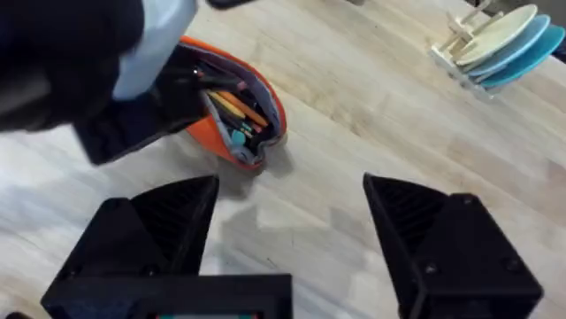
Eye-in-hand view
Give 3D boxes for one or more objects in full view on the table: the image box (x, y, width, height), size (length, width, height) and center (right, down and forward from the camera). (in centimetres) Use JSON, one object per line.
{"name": "orange pencil case", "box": [179, 36, 108, 133], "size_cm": [15.2, 10.2, 10.0], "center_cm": [-7.4, -5.9, 41.0]}

